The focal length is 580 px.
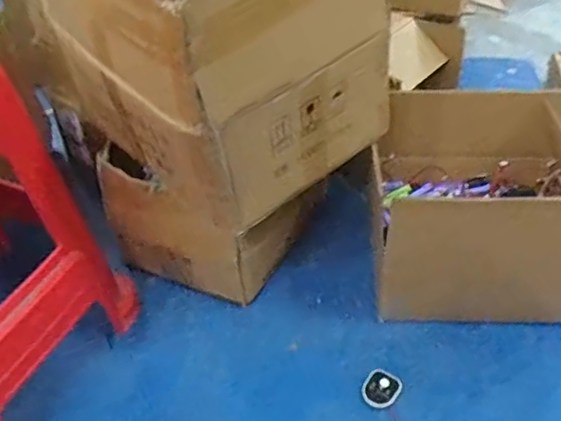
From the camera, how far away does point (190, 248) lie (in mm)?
950

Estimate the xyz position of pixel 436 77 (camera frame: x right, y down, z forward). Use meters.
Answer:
(0.324, -0.276, 1.199)

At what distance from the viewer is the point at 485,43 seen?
1.737 m

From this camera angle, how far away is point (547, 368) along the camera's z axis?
2.950 feet

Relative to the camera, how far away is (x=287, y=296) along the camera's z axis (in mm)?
1015

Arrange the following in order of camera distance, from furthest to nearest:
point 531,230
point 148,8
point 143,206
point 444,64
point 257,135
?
point 444,64, point 143,206, point 531,230, point 257,135, point 148,8

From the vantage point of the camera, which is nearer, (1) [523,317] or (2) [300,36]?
(2) [300,36]

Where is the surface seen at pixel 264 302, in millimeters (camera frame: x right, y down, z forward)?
(-28, 159, 1008)

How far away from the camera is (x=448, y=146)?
1091 millimetres

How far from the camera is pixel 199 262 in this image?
0.961m

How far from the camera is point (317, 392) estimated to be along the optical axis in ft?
2.865

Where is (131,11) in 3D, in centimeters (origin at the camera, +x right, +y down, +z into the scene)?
(-15.3, -20.5, 60.7)

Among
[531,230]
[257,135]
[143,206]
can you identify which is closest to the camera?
[257,135]

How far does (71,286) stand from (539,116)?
2.644 feet

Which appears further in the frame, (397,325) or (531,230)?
(397,325)

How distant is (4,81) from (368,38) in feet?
1.525

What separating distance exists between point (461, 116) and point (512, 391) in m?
0.487

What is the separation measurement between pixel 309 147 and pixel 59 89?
628mm

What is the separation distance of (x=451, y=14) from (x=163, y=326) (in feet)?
3.161

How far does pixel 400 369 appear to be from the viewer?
886 millimetres

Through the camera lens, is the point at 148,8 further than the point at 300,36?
No

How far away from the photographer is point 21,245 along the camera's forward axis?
106.5 centimetres

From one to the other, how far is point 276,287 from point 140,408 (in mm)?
301
